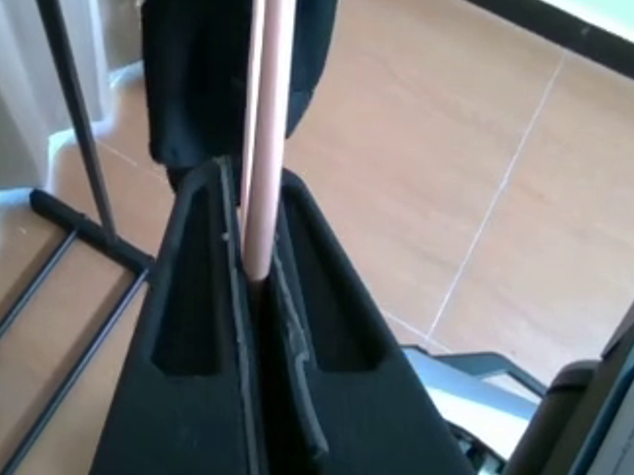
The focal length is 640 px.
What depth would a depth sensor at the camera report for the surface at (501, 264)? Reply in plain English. Looking through the camera, the surface at (501, 264) is about 1.35 m away.
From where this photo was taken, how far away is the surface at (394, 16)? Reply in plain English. The depth at the surface at (394, 16) is 1.60 m.
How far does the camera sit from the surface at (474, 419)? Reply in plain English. The surface at (474, 419) sits 0.97 m from the camera.
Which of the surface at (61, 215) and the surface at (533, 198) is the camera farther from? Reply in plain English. Depth comparison of the surface at (61, 215) and the surface at (533, 198): the farther is the surface at (533, 198).
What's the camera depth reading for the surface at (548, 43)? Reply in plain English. The surface at (548, 43) lies at roughly 1.62 m from the camera.
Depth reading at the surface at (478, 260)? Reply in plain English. The camera sees the surface at (478, 260) at a depth of 1.35 m.
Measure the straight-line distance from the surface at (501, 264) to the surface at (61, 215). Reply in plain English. The vector from the surface at (501, 264) to the surface at (61, 215) has a length of 0.88 m.
